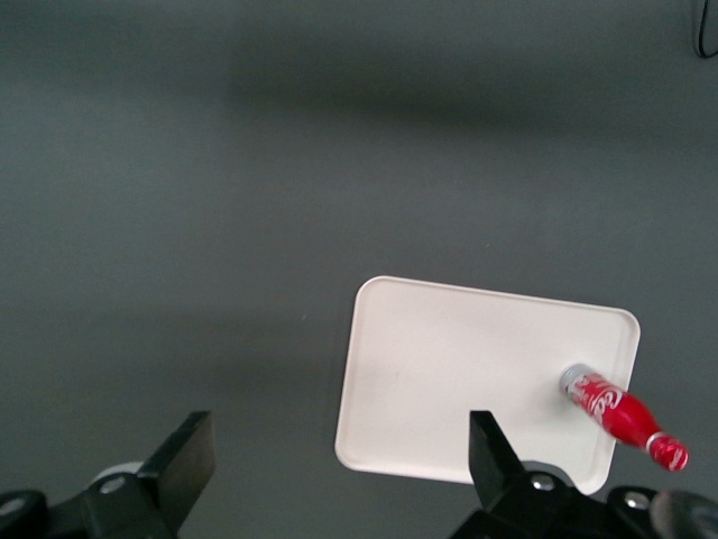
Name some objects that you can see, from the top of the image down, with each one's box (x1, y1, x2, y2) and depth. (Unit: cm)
1. white rectangular tray: [335, 276, 639, 494], 57.4 cm
2. red coca-cola bottle: [560, 364, 689, 472], 45.6 cm

